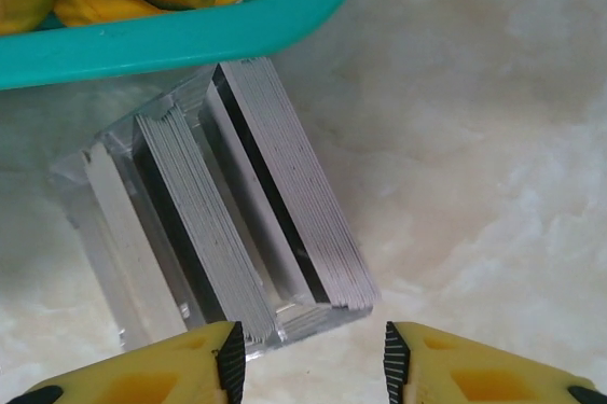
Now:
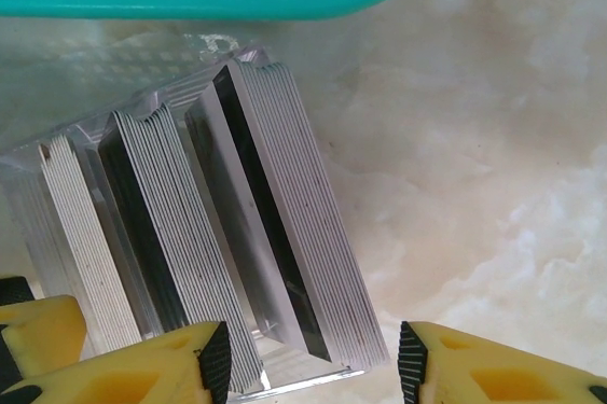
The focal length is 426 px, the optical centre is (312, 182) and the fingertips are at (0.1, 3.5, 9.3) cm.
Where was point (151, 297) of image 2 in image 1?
[180, 265]
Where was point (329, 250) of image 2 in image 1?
[321, 213]
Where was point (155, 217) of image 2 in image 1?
[175, 196]
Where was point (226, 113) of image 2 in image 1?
[227, 107]
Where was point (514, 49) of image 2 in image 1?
[493, 22]
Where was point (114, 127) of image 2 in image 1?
[138, 128]
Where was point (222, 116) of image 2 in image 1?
[224, 110]
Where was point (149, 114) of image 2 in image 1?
[164, 113]
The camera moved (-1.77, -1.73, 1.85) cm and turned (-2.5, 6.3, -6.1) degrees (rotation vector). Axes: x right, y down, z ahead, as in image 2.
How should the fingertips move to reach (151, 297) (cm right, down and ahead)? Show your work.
Same point in image 1: (180, 265)
Lens distortion: small
With the camera's turn undone = (180, 265) rotated by (2.5, -6.3, 6.1) degrees = (120, 231)
Parallax in y = 231 - 297 = -66 px
Pixels from centre = 231 - 182 = 49 px
Depth = (focal length × move down - pixels from centre × move ahead) / parallax = (426 × (-1.73) - 49 × 1.85) / (-66) = (-736.98 - 90.65) / (-66) = -827.63 / (-66) = 12.5 cm
Right of the camera = (x - centre x) × depth / focal length = (151 - 312) × 12.5 / 426 = -4.7 cm
Down from the camera = (y - centre y) × depth / focal length = (297 - 182) × 12.5 / 426 = 3.4 cm
Offset = (right, down, depth) - fingertips = (-4.7, 3.4, 12.5) - (0.1, 3.5, 9.3) = (-4.8, -0.1, 3.2) cm
Between the fingers? no
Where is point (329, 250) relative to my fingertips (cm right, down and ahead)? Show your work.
Same point in image 1: (321, 213)
Lens distortion: small
With the camera's turn undone = (321, 213) rotated by (2.5, -6.3, 6.1) degrees = (272, 193)
Parallax in x = 272 - 329 = -57 px
Pixels from centre = 272 - 312 = -40 px
Depth = (focal length × move right - pixels from centre × move ahead) / parallax = (426 × (-1.77) - (-40) × 1.85) / (-57) = (-754.02 - (-74)) / (-57) = -680.02 / (-57) = 11.9 cm
Right of the camera = (x - centre x) × depth / focal length = (329 - 312) × 11.9 / 426 = 0.5 cm
Down from the camera = (y - centre y) × depth / focal length = (250 - 182) × 11.9 / 426 = 1.9 cm
Offset = (right, down, depth) - fingertips = (0.5, 1.9, 11.9) - (0.1, 3.5, 9.3) = (0.4, -1.6, 2.6) cm
Between the fingers? no
